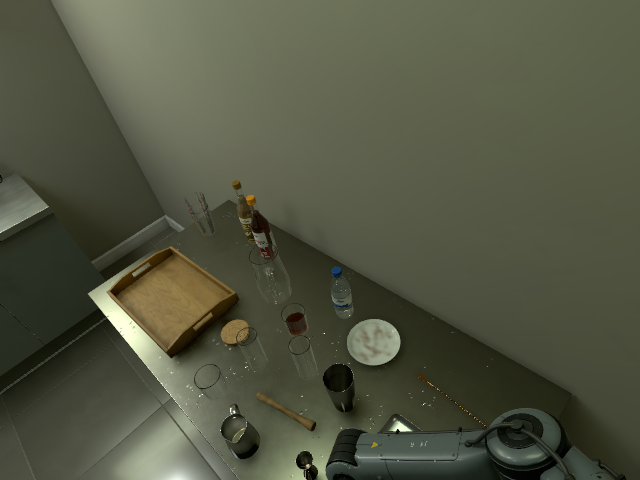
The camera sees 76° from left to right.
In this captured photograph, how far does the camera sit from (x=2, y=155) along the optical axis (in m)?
2.313

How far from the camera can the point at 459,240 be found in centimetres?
108.0

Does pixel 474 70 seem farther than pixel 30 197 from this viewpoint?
No

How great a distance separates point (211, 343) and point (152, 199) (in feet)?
6.481

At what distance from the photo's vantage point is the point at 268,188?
1686 mm

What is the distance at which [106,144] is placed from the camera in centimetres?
268.6

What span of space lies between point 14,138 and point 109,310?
1419 millimetres

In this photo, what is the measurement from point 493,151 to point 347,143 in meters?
0.432

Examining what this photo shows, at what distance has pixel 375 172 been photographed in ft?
3.800

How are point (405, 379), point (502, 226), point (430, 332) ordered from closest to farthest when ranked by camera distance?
point (502, 226), point (405, 379), point (430, 332)

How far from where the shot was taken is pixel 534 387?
3.732ft

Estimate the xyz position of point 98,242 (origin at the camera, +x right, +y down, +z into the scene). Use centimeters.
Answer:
(-156.0, 1.8, 290.2)

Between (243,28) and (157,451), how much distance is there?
185.9 cm

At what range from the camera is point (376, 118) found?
103.5cm

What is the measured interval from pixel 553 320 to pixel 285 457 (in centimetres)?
77.7

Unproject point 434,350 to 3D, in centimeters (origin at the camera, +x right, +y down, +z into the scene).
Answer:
(35.2, 34.0, 126.8)

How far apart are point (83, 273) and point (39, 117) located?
3.065 ft

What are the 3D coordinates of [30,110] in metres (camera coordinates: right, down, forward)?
(-1.633, -0.731, 2.324)

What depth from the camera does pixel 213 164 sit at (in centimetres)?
194.5

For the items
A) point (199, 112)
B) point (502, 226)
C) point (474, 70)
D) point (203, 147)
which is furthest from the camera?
point (203, 147)

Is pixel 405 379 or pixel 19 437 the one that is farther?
pixel 19 437

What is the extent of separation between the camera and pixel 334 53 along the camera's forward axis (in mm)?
1007
